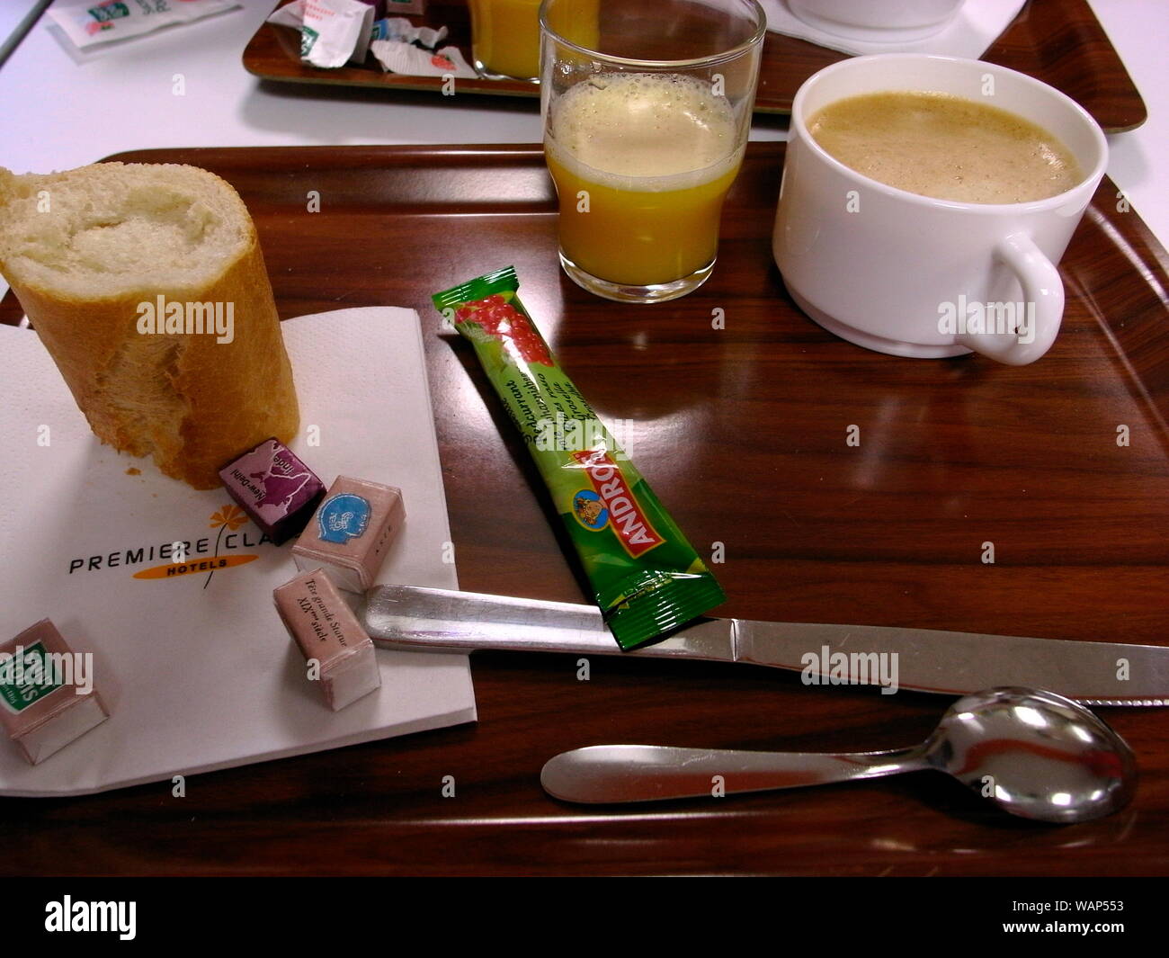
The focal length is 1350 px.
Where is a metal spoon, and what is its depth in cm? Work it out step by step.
Position in the image: (961, 744)
Edges: (540, 777), (1129, 754)
Apparent size = √((1129 - 540)² + (777 - 754)²) = 589 px
Physical size ≈ 13.2 cm
Depth = focal length · physical size / apparent size = 1350 · 13.2 / 589 = 30.3 cm
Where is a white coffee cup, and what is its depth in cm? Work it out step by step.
Position in the image: (927, 238)
Edges: (780, 203), (1065, 244)
Apparent size = √((1065 - 780)² + (244 - 203)²) = 288 px
Physical size ≈ 8.0 cm
Depth = focal length · physical size / apparent size = 1350 · 8.0 / 288 = 37.5 cm
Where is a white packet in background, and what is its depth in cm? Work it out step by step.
Position in the image: (420, 59)
Edges: (370, 48), (477, 74)
Apparent size = √((477 - 370)² + (74 - 48)²) = 110 px
Physical size ≈ 4.0 cm
Depth = focal length · physical size / apparent size = 1350 · 4.0 / 110 = 49.1 cm
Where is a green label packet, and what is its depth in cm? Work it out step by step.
Position in the image: (584, 470)
Edges: (471, 281), (678, 625)
Apparent size = √((678 - 471)² + (625 - 281)²) = 401 px
Physical size ≈ 10.4 cm
Depth = focal length · physical size / apparent size = 1350 · 10.4 / 401 = 35.0 cm
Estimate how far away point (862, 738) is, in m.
0.312
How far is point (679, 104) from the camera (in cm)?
40.6
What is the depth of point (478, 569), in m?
0.340
